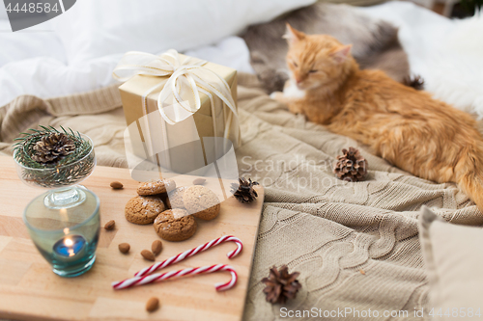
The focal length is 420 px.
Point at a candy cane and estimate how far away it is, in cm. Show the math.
Position in the image: (180, 274)
Opposite edges: (112, 283), (236, 273)
Span in the image = sqrt((236 - 112)**2 + (283 - 273)**2) = 124 px
Physical span ~ 13.9 cm
Depth = focal length * physical span / span in the image = 420 * 13.9 / 124 = 47.1 cm
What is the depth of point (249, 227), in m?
0.560
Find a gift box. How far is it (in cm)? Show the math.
Position in the image: (178, 109)
Opposite edges: (123, 57), (225, 152)
Span in the image = sqrt((225 - 123)**2 + (152 - 57)**2) = 139 px
Physical span ~ 21.3 cm
Depth = focal length * physical span / span in the image = 420 * 21.3 / 139 = 64.4 cm
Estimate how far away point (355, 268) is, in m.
0.527
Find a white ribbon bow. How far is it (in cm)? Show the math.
Position in the image: (177, 82)
Opposite edges: (120, 62), (234, 103)
Span in the image = sqrt((234 - 120)**2 + (103 - 62)**2) = 121 px
Physical span ~ 18.2 cm
Depth = focal length * physical span / span in the image = 420 * 18.2 / 121 = 63.2 cm
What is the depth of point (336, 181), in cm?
66.8
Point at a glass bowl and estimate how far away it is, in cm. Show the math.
Position in the image: (60, 179)
Opposite edges: (22, 181), (92, 172)
Span in the image = sqrt((92 - 22)**2 + (181 - 172)**2) = 71 px
Physical span ~ 8.6 cm
Depth = focal length * physical span / span in the image = 420 * 8.6 / 71 = 50.9 cm
